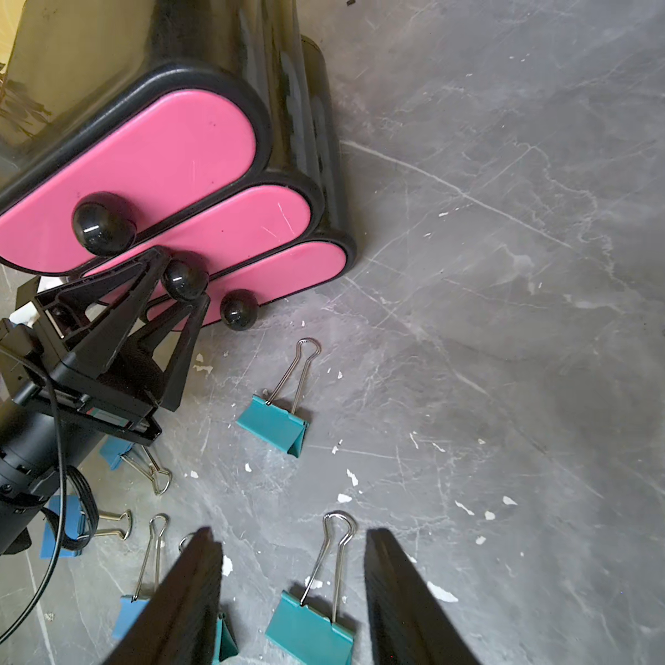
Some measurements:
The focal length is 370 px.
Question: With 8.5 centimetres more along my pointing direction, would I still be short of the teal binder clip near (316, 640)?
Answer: No

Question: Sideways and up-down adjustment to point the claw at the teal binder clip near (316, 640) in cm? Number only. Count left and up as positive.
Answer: -1.8, -16.6

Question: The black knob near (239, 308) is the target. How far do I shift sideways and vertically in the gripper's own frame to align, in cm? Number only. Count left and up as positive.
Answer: 3.7, -2.3

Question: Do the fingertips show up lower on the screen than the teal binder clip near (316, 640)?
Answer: No

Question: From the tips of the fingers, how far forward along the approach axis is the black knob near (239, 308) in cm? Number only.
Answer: 20.0

